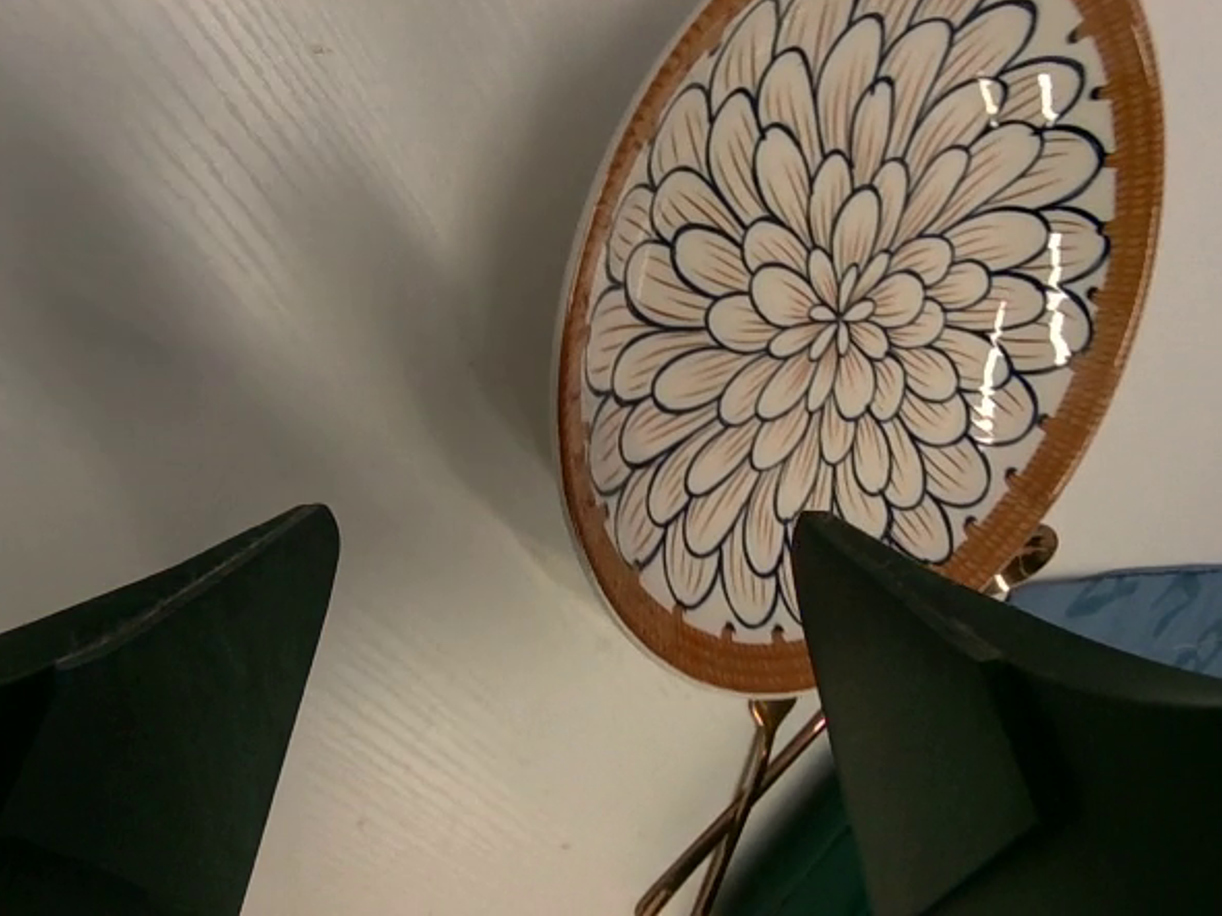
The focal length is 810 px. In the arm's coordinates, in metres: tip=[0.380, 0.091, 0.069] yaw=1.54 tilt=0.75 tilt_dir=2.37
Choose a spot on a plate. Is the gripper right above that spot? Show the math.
Plate: pixel (857, 284)
Going straight down, the gripper lands at: (464, 447)
Gap right in the picture ~ 0.119 m
Gap up in the picture ~ 0.027 m
Picture right, in the arm's axes = (cos(yaw), sin(yaw)) = (cos(1.54), sin(1.54)) = (0.031, 1.000)
Picture up, in the arm's axes = (-sin(yaw), cos(yaw)) = (-1.000, 0.031)
Move = gap right * picture right + gap up * picture up = 0.119 * (0.031, 1.000) + 0.027 * (-1.000, 0.031) = (-0.023, 0.120) m
New position = tip + move = (0.380, 0.091) + (-0.023, 0.120) = (0.357, 0.211) m
Length of the move = sqrt((-0.023)**2 + 0.120**2) = 0.122 m
Lined up (within 0.02 m)? 0.122 >= 0.02, so no
